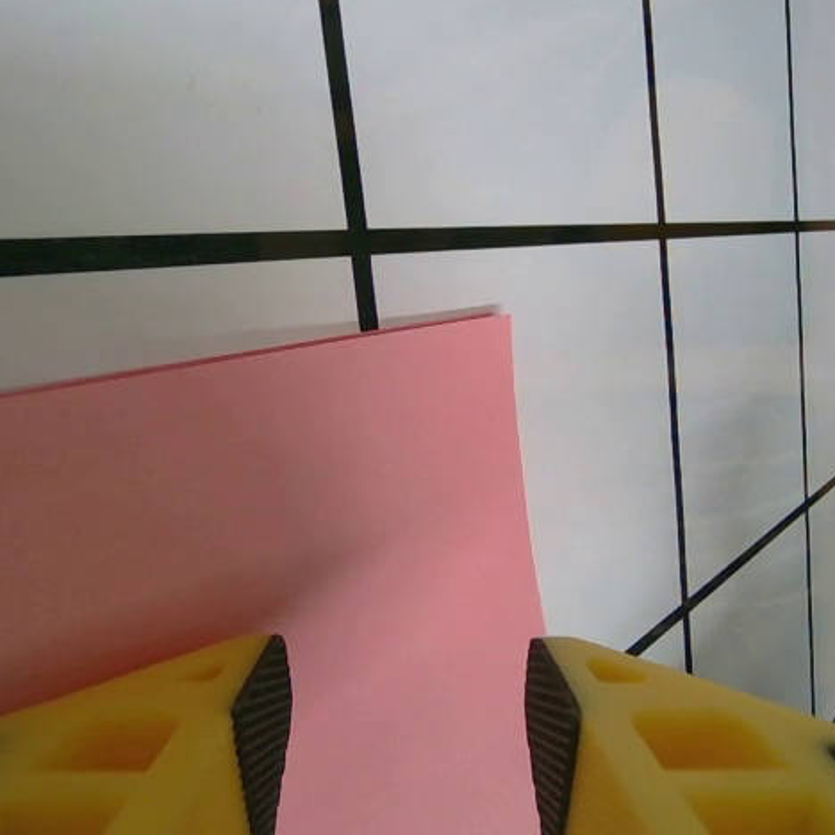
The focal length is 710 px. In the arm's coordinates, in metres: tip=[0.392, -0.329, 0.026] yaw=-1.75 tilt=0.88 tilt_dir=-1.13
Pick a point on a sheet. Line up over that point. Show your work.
Sheet: pixel (222, 495)
Where the gripper would land: (324, 637)
Gap right in the picture ≈ -0.017 m
Gap up in the picture ≈ 0.022 m
Picture right, in the arm's axes = (cos(yaw), sin(yaw)) = (cos(-1.75), sin(-1.75)) = (-0.178, -0.984)
Picture up, in the arm's axes = (-sin(yaw), cos(yaw)) = (0.984, -0.178)
Move = gap right × picture right + gap up × picture up = -0.017 × (-0.178, -0.984) + 0.022 × (0.984, -0.178) = (0.025, 0.013) m
Target = tip + move = (0.392, -0.329) + (0.025, 0.013) = (0.417, -0.316) m
Length of the move = √(0.025² + 0.013²) = 0.028 m
Lined up to begin with (within 0.02 m)? 0.028 ≥ 0.02, so no
